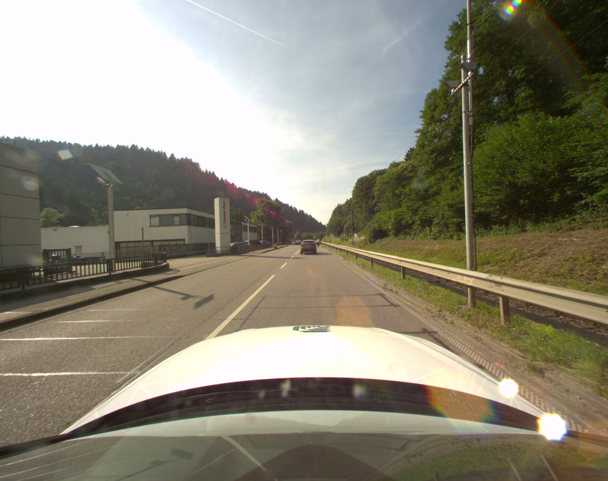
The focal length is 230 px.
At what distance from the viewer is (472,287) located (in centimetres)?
443

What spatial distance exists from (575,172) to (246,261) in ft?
64.6

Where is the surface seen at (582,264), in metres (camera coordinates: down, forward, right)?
(1.05, 9.53, 11.48)

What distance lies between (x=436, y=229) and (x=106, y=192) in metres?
27.7

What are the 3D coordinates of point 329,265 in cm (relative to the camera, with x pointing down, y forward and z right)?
(149, 1279, 120)

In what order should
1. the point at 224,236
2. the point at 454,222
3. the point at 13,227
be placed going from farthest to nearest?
the point at 224,236 → the point at 454,222 → the point at 13,227

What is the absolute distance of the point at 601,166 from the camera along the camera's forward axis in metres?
11.9

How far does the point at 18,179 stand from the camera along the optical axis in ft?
41.0

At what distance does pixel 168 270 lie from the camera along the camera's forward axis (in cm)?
1224

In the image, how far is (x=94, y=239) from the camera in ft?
98.3

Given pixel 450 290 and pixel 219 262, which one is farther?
pixel 219 262

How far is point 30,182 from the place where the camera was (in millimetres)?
13020

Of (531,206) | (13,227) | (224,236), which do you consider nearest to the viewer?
(13,227)

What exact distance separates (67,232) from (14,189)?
23.9m

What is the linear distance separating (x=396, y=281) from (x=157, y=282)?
8344mm

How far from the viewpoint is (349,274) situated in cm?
972

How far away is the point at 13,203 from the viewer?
12.3 metres

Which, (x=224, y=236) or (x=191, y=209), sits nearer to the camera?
(x=224, y=236)

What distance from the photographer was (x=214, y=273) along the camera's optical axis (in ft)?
35.1

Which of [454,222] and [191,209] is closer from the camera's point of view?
[454,222]

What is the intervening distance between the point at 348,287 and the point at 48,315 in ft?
23.5

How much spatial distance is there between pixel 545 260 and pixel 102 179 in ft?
68.8

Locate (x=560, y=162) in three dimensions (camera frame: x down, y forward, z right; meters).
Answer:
(-4.12, 12.45, 13.79)
